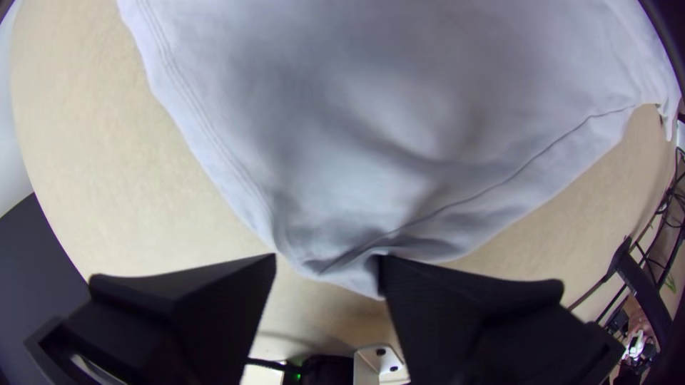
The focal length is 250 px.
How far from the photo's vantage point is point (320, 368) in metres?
0.160

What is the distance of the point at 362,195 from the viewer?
9.6cm

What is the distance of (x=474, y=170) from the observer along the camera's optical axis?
8.8cm

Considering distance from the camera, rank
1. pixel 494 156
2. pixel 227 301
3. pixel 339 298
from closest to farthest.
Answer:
pixel 227 301 < pixel 494 156 < pixel 339 298

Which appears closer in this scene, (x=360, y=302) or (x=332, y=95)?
(x=332, y=95)

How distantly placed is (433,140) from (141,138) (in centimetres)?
13.8

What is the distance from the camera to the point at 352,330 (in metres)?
0.153

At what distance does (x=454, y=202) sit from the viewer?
0.307 ft

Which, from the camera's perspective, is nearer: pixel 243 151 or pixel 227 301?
pixel 227 301

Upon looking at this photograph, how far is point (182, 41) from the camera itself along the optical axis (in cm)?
7.8

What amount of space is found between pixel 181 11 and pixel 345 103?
0.285 feet

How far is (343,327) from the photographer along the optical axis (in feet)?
0.497

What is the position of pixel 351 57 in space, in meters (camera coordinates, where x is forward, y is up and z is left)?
(0.081, 0.051, -0.009)

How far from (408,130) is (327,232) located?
2.10 inches

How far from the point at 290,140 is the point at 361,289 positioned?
0.254ft

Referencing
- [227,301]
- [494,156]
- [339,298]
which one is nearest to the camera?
[227,301]

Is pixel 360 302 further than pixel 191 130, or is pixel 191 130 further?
pixel 360 302

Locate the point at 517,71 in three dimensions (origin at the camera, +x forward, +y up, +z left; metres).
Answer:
(0.073, 0.055, -0.084)

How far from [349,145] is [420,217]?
0.042 m

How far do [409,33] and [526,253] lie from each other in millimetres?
144

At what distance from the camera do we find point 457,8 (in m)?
0.066

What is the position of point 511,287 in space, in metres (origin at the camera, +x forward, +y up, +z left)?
(0.047, -0.024, -0.047)

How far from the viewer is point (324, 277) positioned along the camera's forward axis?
0.359 ft
